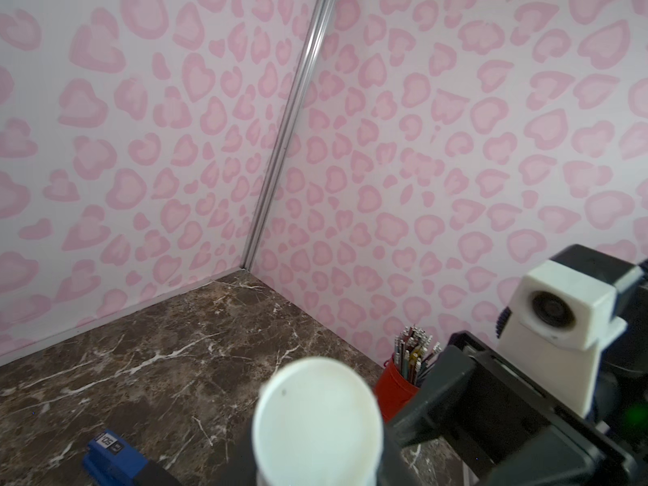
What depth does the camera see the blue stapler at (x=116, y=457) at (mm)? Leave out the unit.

318

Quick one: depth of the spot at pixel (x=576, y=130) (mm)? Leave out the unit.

562

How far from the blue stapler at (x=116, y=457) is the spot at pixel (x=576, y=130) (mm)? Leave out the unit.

910

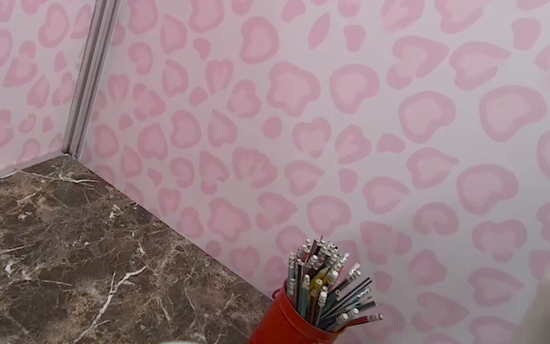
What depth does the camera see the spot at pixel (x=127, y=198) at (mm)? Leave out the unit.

731

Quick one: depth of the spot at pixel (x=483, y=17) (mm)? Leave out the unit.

614

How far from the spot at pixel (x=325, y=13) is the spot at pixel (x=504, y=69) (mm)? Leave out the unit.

248

